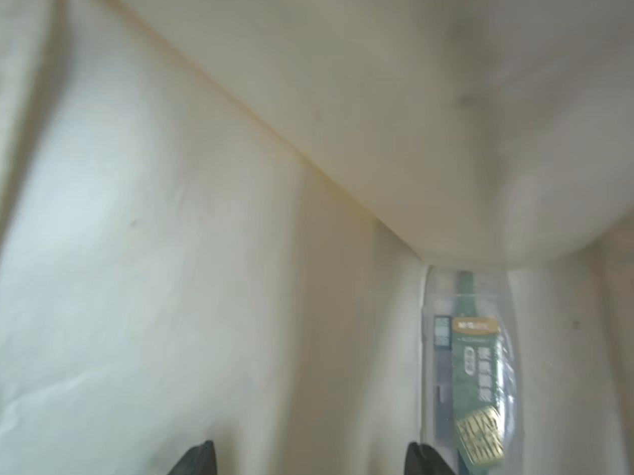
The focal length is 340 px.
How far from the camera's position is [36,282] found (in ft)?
0.23

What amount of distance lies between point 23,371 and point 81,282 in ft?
0.07

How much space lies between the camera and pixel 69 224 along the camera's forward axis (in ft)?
0.24

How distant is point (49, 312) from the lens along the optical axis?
74mm

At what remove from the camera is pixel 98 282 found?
8.1 centimetres

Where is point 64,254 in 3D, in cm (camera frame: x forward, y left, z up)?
(7.4, 5.6, -0.4)

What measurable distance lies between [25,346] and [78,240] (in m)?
0.03

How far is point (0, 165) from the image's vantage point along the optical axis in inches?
2.48

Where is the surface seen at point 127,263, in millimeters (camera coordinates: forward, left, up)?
(86, 49, -7)

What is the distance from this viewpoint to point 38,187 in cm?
6.8

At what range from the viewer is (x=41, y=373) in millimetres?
75

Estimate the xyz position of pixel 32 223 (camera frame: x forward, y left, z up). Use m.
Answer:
(0.069, 0.059, 0.003)

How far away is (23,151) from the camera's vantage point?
6.5 centimetres

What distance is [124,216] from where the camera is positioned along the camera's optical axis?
0.269ft
